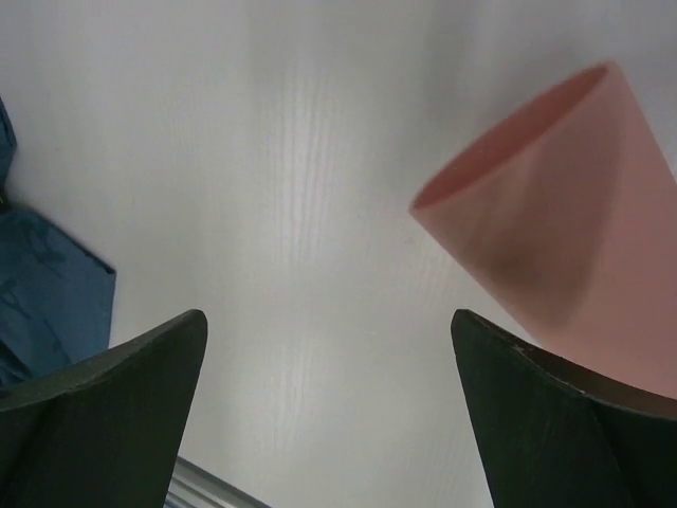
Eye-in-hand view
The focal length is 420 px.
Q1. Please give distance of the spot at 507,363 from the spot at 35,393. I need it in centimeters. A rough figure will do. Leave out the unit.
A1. 10

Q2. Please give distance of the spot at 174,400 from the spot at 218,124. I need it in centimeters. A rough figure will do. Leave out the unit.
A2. 19

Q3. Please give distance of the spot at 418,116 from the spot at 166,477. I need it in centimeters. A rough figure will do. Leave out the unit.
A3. 18

